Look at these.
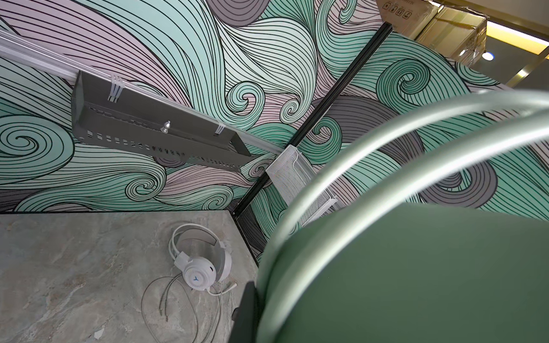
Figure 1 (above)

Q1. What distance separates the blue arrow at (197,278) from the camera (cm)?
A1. 62.0 cm

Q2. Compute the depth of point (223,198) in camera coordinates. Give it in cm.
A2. 98.4 cm

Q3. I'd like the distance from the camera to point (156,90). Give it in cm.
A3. 50.6 cm

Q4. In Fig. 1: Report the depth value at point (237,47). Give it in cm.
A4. 54.7 cm

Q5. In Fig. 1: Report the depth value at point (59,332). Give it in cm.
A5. 40.1 cm

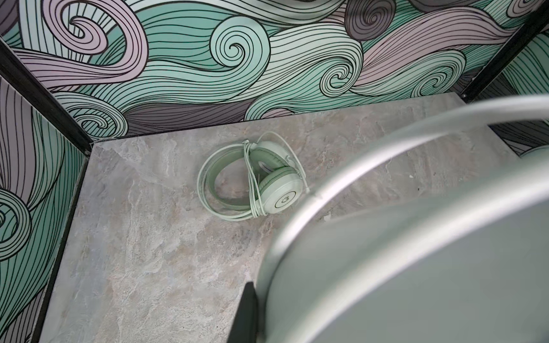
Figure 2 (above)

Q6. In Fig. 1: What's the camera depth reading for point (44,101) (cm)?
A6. 40.1 cm

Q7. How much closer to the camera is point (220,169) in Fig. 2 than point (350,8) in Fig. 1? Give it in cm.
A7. 14.5 cm

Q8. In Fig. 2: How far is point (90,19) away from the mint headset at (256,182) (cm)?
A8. 42.7 cm

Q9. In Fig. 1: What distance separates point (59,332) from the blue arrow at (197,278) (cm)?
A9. 29.9 cm

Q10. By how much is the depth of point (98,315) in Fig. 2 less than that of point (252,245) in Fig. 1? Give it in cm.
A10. 66.4 cm

